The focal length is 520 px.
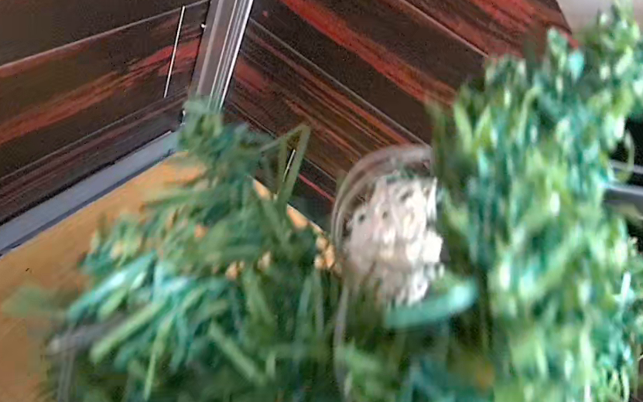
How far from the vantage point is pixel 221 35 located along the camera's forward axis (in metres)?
0.595

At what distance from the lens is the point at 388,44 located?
1.767ft

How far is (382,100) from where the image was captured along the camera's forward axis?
0.569m

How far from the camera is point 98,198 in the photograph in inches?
21.31

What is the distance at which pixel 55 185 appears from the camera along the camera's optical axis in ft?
1.693

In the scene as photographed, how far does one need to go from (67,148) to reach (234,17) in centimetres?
22.0

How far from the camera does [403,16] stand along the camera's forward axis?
518mm

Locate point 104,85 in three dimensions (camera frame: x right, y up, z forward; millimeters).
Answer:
(-203, 103, 499)

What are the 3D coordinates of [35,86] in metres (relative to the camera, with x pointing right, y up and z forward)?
(-0.229, 0.086, 0.427)

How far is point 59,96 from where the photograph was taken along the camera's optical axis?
455mm

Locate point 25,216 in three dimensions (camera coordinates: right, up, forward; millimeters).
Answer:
(-272, -13, 493)

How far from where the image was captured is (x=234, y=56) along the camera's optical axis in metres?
0.625

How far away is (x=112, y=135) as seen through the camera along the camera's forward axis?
55.9 cm

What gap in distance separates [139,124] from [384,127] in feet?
0.901
